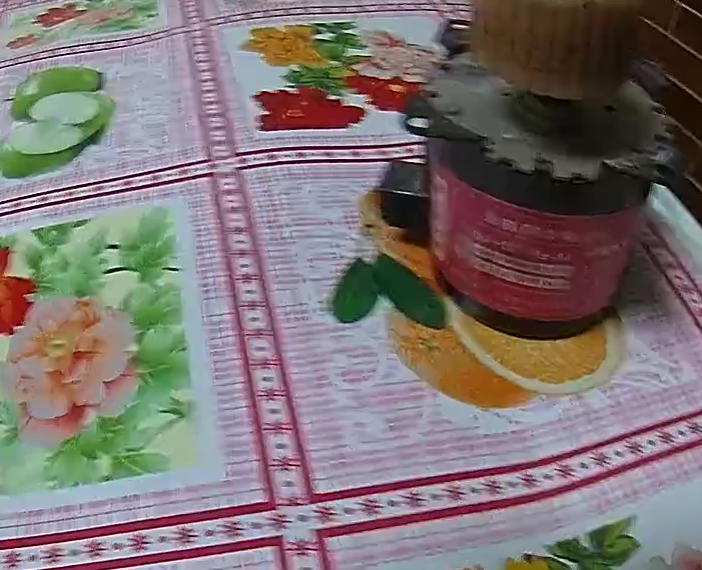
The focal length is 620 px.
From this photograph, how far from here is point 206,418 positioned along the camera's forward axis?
13.1cm

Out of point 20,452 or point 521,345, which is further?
point 521,345

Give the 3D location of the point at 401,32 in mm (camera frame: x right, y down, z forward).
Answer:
(26, -120, 273)

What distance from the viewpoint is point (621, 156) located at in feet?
0.38

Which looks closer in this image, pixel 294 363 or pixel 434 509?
pixel 434 509

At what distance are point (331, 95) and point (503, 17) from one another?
0.454 feet

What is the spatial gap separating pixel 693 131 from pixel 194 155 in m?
0.73

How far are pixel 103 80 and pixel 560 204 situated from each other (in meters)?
0.20

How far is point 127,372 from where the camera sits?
138mm

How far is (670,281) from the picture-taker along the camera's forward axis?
0.17 metres

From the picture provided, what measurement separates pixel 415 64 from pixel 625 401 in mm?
170

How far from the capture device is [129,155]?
0.659 feet

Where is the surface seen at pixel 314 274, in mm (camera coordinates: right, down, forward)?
(-9, -3, 165)

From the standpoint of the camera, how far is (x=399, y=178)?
16.5cm

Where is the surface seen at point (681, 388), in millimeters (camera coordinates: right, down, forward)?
(86, 22, 142)

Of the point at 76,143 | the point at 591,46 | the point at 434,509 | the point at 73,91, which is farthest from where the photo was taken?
the point at 73,91

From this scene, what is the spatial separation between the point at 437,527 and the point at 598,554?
0.04 metres

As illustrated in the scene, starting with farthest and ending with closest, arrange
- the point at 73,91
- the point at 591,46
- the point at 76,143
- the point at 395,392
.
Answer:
the point at 73,91
the point at 76,143
the point at 395,392
the point at 591,46

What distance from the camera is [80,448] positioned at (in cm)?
12.2

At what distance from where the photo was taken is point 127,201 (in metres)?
0.18

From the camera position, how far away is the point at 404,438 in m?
0.13

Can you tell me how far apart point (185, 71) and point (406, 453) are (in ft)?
0.61

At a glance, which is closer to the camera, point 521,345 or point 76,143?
point 521,345
